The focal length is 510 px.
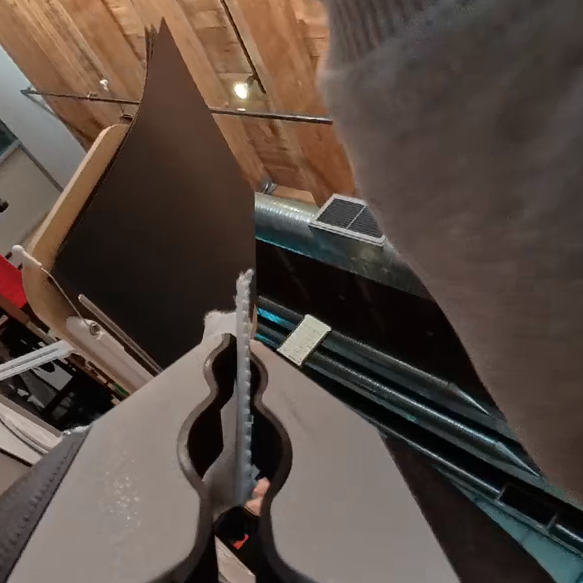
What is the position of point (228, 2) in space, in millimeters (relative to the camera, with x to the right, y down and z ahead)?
(-444, -1813, 3690)

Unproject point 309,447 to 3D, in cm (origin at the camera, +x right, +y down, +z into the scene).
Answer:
(0.3, 2.8, 8.9)

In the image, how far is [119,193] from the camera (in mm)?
513

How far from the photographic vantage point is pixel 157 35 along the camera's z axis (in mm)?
691

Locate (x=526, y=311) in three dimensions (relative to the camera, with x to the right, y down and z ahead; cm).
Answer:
(4.6, 0.5, 10.8)

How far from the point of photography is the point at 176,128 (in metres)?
0.664

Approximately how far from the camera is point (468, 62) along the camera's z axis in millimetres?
89

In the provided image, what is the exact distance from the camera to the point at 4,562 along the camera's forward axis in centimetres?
6.2

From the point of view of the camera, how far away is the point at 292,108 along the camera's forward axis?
419.0cm

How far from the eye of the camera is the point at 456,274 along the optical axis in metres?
0.114

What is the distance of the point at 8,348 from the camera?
4.593 metres

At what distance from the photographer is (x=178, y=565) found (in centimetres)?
6.3
